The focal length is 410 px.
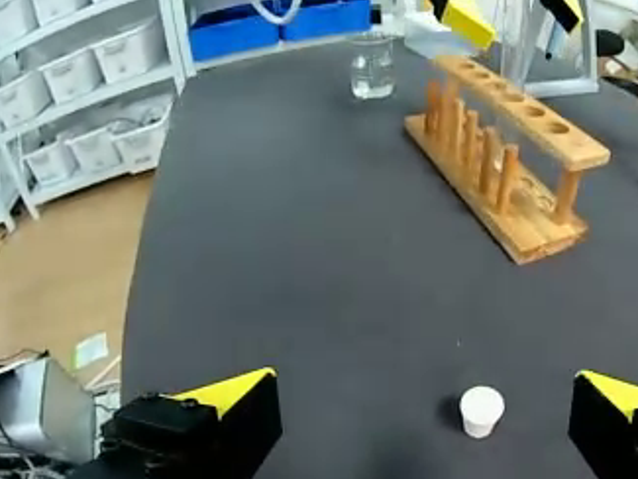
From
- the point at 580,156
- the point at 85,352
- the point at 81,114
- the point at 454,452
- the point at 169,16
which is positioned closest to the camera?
the point at 454,452

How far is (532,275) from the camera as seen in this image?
0.27 m

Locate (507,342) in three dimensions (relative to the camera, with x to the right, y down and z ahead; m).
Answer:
(0.113, 0.065, 0.230)

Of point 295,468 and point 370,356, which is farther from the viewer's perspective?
point 370,356

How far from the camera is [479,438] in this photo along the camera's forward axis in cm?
19.0

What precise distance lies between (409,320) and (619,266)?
168 mm

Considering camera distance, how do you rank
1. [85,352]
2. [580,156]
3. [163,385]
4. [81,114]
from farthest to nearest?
[81,114] > [85,352] > [163,385] > [580,156]

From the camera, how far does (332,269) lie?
307mm

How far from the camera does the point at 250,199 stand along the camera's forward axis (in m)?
0.40

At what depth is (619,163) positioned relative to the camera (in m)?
0.35

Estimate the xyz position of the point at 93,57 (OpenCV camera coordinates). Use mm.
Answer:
(-1181, -849, 1697)

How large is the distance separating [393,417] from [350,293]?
0.322 feet

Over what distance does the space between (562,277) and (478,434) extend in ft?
0.46

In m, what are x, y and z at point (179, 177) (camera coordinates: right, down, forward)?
(-0.164, -0.068, 0.459)

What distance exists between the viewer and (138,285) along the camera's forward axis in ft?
1.09

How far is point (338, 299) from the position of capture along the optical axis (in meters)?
0.28

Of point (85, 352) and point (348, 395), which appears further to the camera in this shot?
point (85, 352)

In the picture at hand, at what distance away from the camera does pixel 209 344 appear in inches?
10.79

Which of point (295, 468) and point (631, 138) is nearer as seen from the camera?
point (295, 468)

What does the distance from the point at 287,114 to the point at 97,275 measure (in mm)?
1431

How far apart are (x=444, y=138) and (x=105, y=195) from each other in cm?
217.2

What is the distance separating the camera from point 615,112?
439 millimetres

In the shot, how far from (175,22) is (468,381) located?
76.35 inches
